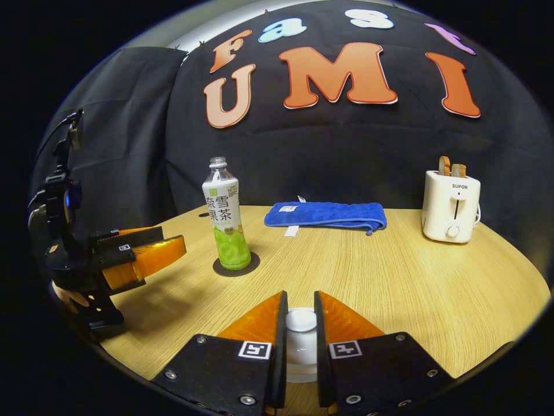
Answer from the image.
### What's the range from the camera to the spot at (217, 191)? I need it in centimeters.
25.8 centimeters.

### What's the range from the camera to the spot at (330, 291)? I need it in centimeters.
22.3 centimeters.

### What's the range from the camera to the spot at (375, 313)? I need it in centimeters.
16.3 centimeters.

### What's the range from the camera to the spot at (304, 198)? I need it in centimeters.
66.0 centimeters.

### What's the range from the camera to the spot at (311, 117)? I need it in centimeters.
52.6 centimeters.

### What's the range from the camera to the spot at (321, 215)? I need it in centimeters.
49.0 centimeters.

